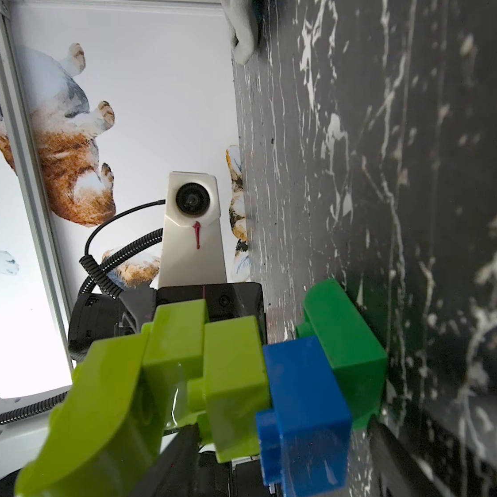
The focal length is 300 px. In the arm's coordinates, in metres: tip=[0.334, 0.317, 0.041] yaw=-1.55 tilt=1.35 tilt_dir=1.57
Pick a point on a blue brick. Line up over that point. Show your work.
Blue brick: pixel (305, 413)
Where the gripper would land: (288, 438)
Offset right in the image ≈ 0.008 m
Offset up in the image ≈ 0.019 m
Image right, in the arm's axes = (cos(yaw), sin(yaw)) = (cos(-1.55), sin(-1.55)) = (0.021, -1.000)
Image up, in the arm's axes = (-sin(yaw), cos(yaw)) = (1.000, 0.021)
Move = offset right · image right + offset up · image up = 0.008 · (0.021, -1.000) + 0.019 · (1.000, 0.021) = (0.019, -0.008) m
Goal = tip + move = (0.334, 0.317) + (0.019, -0.008) = (0.353, 0.309) m
Distance to move = √(0.019² + (-0.008)²) = 0.021 m
Lined up already (within 0.02 m)? 0.021 ≥ 0.02, so no
